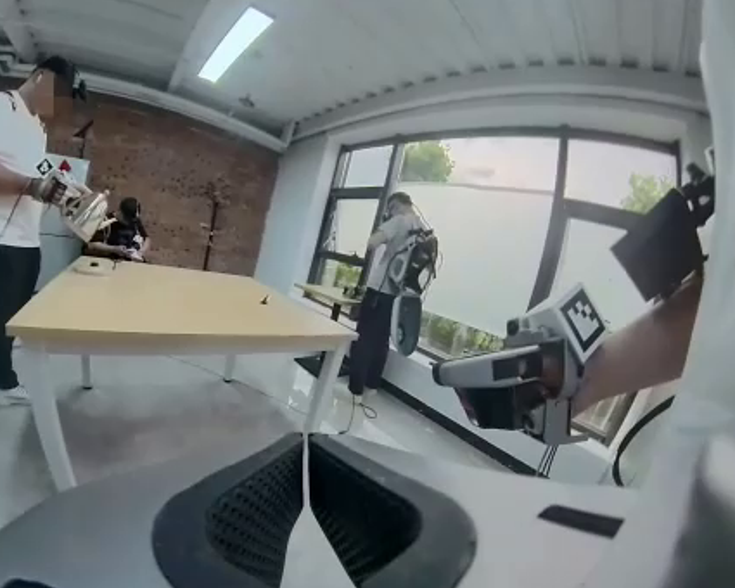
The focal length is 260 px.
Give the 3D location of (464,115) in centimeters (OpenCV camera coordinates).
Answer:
(90.0, -154.0, 209.0)

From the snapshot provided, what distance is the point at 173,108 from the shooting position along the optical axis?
2.251m

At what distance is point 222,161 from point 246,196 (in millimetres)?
610

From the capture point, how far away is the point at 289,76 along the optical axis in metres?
2.303

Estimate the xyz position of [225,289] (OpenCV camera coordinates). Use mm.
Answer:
(-603, -26, 1012)

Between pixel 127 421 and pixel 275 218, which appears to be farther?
pixel 275 218

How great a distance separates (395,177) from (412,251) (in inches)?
58.35

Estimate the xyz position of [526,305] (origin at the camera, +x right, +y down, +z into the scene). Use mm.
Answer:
(1233, 72, 1973)

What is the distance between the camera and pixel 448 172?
2432mm

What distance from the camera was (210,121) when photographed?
268.9cm

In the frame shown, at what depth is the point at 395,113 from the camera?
8.059 ft

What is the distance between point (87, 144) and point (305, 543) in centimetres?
407.8

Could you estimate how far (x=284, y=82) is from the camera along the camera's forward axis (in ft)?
7.846

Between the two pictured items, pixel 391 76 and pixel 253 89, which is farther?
pixel 253 89

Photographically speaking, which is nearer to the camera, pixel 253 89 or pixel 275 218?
pixel 253 89

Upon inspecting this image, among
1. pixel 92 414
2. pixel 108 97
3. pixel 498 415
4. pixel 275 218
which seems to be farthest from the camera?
pixel 275 218

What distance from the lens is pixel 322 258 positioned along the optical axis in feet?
11.370

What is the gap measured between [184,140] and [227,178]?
30.94 inches

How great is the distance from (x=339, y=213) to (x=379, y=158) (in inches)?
33.18

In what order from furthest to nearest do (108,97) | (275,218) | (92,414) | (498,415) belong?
(275,218) > (108,97) > (92,414) > (498,415)

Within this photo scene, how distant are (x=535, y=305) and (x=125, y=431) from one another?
8.605 feet

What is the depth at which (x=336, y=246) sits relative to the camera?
335.6cm

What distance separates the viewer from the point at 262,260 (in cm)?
381.7
